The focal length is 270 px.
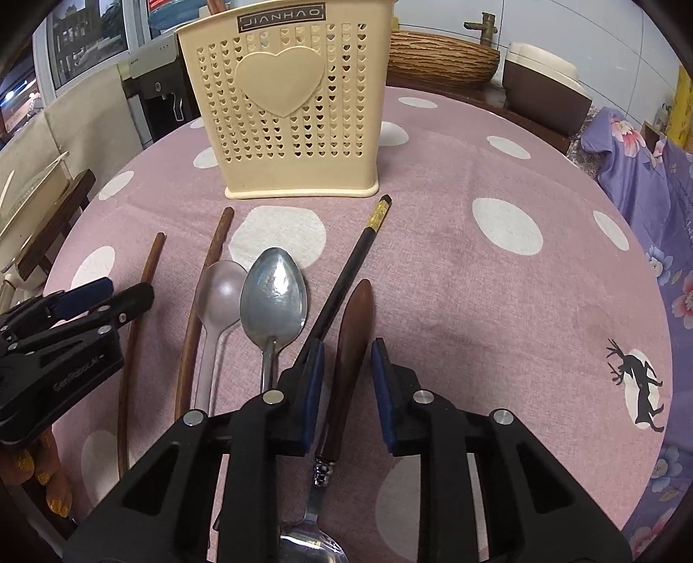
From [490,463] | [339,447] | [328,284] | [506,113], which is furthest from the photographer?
[506,113]

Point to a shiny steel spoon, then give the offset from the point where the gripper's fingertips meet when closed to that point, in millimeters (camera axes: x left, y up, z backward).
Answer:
[273,298], offset (38, 27, -2)

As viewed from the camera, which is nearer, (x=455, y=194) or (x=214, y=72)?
(x=214, y=72)

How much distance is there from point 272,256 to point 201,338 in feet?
0.21

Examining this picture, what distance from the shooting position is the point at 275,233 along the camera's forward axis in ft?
0.59

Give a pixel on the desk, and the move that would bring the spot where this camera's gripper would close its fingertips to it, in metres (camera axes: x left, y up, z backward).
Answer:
(497,303), offset (-0.091, 0.022, -0.015)

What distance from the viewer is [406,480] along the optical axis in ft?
0.30

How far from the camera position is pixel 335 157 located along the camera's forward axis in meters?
0.18

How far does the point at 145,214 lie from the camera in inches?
8.11

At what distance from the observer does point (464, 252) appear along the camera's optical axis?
16.7 centimetres

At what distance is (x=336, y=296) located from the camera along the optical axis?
0.479ft

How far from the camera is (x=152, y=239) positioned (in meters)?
0.18

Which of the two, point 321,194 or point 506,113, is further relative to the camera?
point 506,113

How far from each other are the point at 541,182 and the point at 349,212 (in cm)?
24.1

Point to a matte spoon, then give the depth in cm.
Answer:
(216, 298), 13.8 cm

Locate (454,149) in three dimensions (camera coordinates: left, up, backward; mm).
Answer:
(-124, 151, -265)

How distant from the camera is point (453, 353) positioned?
0.13 metres

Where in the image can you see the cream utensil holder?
[284,108]

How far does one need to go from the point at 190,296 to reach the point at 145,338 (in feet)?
0.14

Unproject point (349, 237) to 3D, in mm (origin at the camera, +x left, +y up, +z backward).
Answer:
(-2, 28, -176)

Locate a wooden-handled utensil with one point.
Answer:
[351,346]

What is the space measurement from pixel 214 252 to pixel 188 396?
0.318ft
